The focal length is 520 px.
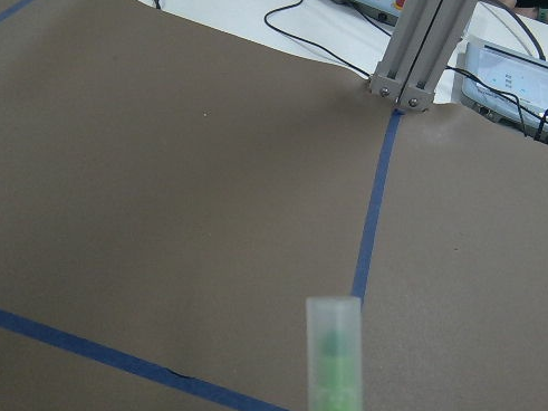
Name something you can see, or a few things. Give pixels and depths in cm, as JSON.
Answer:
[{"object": "green pen", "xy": [335, 403], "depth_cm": 14.9}]

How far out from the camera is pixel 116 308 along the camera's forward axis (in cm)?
32.7

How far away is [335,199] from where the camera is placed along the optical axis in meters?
0.437

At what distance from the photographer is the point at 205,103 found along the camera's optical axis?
494 mm

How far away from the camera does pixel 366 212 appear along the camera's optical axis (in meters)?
0.433

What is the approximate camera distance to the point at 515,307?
0.391 m

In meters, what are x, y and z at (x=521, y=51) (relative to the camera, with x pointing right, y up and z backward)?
(0.484, 0.300, -1.000)

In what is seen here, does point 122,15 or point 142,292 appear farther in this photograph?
point 122,15

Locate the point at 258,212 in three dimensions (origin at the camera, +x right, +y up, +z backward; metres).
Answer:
(-0.012, -0.006, -0.409)

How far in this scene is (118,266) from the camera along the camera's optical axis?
35.0cm

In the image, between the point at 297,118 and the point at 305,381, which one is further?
the point at 297,118

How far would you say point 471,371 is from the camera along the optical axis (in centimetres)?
34.4

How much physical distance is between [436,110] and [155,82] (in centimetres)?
29.6

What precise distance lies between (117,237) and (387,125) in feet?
0.972

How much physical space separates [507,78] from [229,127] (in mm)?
569

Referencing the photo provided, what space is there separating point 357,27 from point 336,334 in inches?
33.60

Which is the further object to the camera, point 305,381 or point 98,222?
point 98,222

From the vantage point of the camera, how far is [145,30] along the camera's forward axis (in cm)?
56.2
